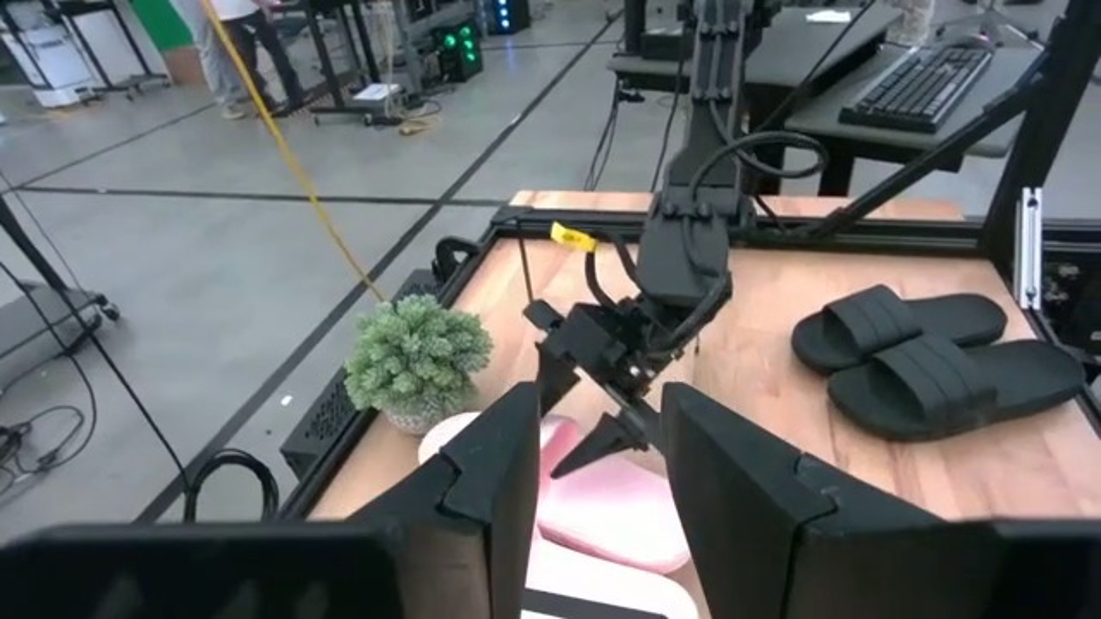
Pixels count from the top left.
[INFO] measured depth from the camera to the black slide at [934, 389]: 514 mm.
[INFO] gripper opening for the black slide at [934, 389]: 87 mm.
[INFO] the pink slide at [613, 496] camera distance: 444 mm.
